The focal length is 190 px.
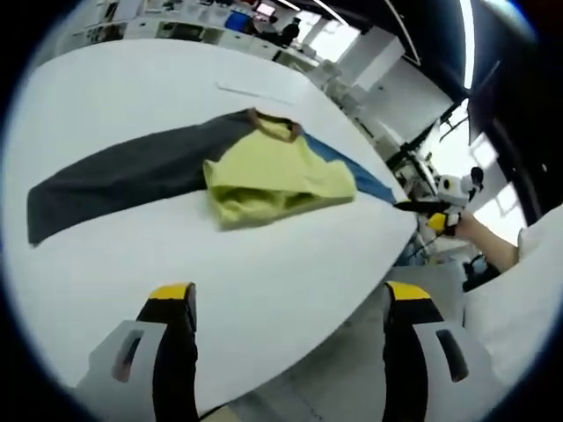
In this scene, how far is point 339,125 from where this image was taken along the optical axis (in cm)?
71.7

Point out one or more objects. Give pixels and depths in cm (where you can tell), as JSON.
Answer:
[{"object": "dark grey sleeve", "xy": [123, 171]}, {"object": "brown collar", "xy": [274, 126], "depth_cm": 40.6}, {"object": "white table", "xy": [264, 272], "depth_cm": 21.5}]

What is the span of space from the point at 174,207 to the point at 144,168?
0.07 m

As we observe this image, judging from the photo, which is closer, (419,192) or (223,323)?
(223,323)

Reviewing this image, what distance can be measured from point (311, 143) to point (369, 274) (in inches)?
13.02

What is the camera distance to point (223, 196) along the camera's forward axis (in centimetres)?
21.5

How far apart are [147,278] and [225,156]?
207 millimetres

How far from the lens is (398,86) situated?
338.9 centimetres

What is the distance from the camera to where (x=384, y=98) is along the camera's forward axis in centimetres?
375.5

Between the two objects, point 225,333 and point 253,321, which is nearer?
point 225,333

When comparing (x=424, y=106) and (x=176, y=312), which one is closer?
(x=176, y=312)

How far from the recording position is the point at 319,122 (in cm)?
60.2

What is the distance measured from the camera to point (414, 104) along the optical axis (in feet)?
10.70

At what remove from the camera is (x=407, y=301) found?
0.232 ft

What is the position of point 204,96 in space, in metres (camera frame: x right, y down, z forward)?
(-0.195, -0.255, 0.345)

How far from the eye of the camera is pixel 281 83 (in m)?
0.67

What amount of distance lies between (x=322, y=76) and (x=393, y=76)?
309.4 cm

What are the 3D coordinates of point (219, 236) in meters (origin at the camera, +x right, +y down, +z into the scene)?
(-0.082, 0.036, 0.209)
